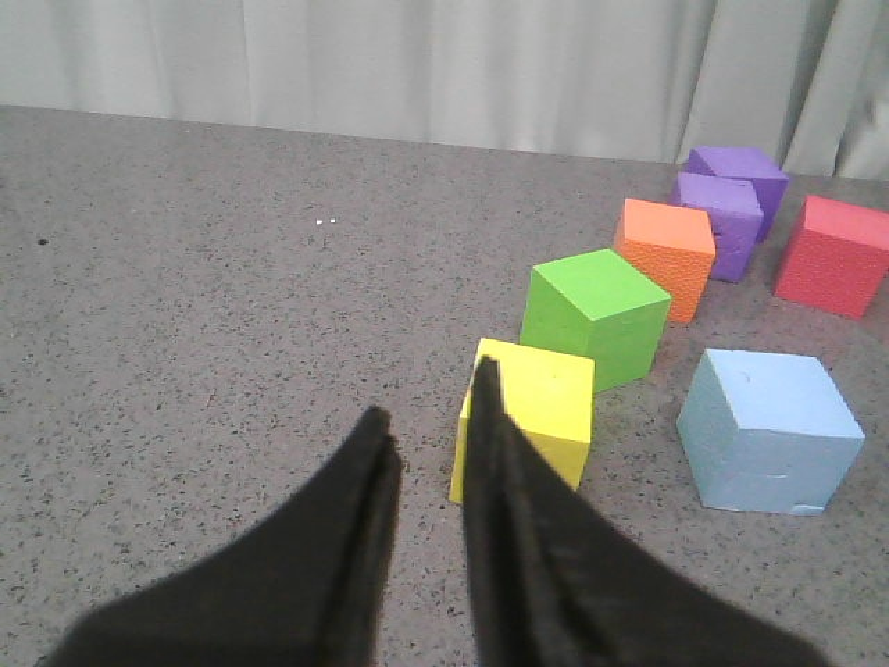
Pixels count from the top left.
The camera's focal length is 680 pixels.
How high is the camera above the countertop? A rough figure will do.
29 centimeters
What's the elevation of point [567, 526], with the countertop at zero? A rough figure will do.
22 centimeters
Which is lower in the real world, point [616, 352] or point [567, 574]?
point [616, 352]
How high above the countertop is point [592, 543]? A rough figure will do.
22 centimeters
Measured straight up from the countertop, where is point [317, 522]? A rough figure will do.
22 centimeters
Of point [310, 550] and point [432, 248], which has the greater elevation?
point [310, 550]
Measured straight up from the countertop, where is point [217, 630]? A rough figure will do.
23 centimeters
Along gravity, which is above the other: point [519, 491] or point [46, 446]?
point [519, 491]
